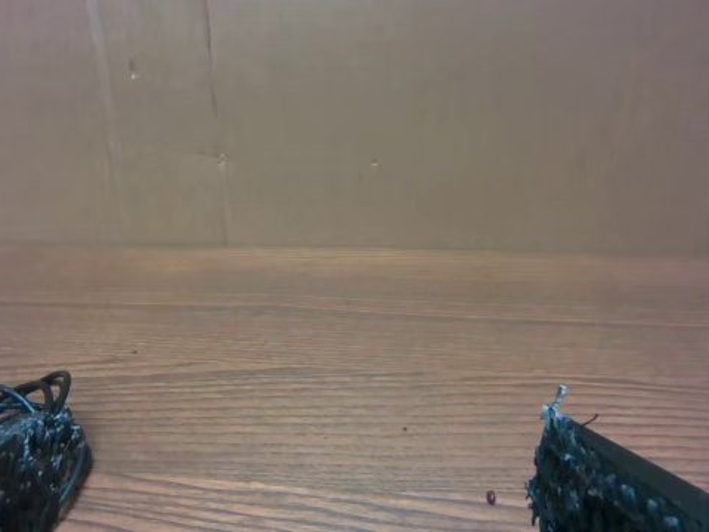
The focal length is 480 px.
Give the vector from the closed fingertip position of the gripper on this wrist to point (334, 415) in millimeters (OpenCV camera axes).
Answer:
(-6, 77, 262)

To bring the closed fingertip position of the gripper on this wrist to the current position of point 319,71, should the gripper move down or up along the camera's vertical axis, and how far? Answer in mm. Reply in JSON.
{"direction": "up", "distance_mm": 257}

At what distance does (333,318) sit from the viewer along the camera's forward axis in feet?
1.571

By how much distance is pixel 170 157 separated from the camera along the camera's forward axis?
1.939ft

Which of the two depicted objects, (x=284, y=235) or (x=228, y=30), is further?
(x=284, y=235)

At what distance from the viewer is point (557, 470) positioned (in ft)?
0.306

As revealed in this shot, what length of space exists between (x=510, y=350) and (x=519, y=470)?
133 millimetres

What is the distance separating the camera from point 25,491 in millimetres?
76

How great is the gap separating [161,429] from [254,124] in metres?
0.375

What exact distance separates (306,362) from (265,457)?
10.6 centimetres

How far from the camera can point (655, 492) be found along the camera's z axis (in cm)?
7.0

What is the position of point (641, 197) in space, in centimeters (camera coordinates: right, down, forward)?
(34.0, -8.2, 60.3)

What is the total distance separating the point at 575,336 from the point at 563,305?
0.057 metres

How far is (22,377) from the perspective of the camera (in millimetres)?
383

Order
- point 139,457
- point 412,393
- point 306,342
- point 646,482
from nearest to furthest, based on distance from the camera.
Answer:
point 646,482
point 139,457
point 412,393
point 306,342

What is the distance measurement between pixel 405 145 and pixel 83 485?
1.540 feet

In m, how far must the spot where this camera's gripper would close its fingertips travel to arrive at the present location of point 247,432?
0.267

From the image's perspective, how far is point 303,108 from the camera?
565 millimetres

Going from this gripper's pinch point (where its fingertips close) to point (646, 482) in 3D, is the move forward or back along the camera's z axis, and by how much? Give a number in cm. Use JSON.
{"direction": "back", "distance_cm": 2.2}

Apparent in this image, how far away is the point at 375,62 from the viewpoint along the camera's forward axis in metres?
0.543

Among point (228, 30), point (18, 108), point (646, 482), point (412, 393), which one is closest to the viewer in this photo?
point (646, 482)

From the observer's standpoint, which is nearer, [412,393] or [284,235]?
[412,393]

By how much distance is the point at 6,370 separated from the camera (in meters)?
0.390

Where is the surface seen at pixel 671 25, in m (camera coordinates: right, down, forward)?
(0.325, -0.248, 0.524)

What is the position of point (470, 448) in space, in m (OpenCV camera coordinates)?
(0.077, 0.123, 0.333)

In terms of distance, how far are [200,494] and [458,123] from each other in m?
0.469

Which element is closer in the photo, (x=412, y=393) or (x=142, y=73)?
(x=412, y=393)
